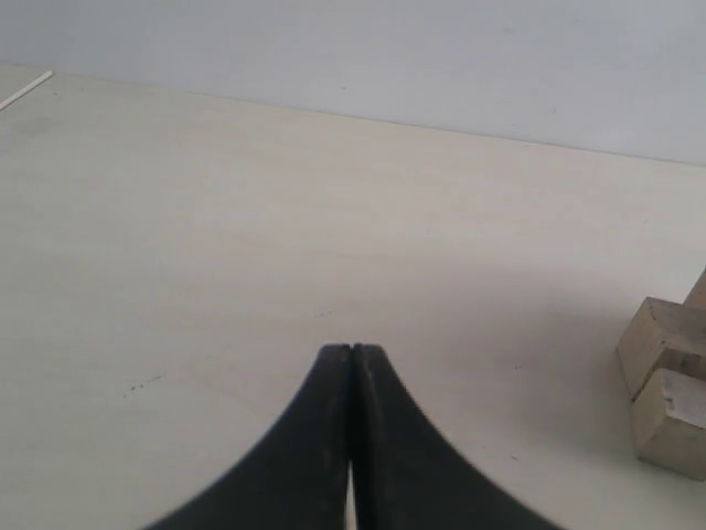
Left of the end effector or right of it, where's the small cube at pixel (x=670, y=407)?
right
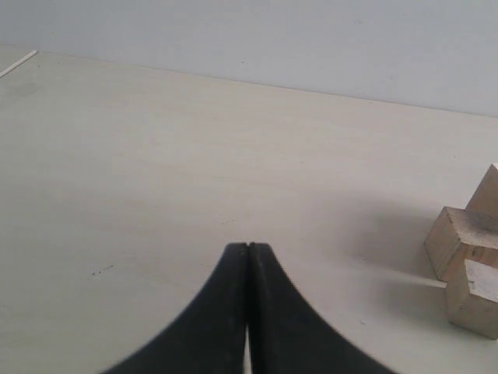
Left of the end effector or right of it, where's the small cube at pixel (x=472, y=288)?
right
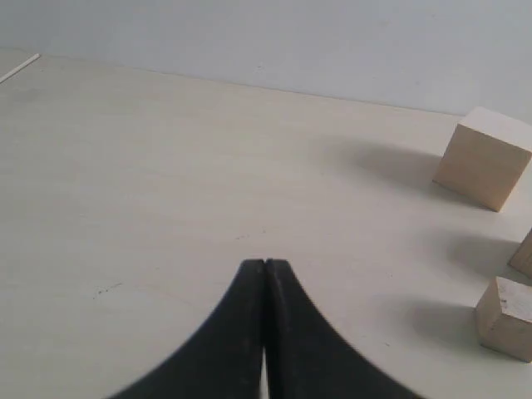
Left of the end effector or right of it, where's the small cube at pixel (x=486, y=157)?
right
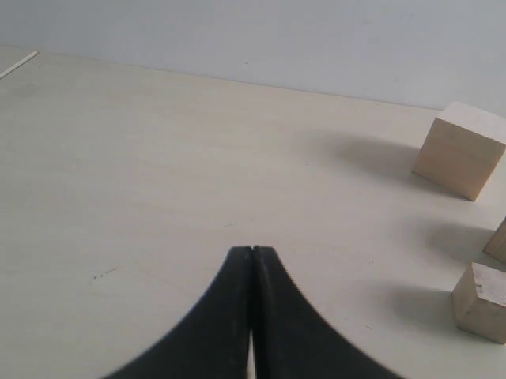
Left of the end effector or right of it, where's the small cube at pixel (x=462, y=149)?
right
